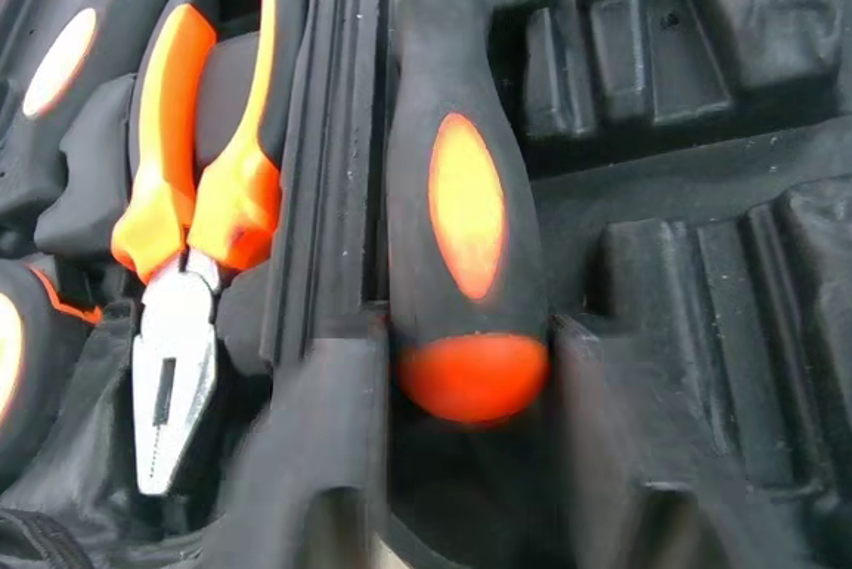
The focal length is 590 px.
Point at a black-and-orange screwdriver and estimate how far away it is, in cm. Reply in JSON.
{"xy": [465, 265], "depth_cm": 7.7}
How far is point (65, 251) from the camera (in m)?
0.148
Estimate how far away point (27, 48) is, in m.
0.193
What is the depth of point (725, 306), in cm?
9.5
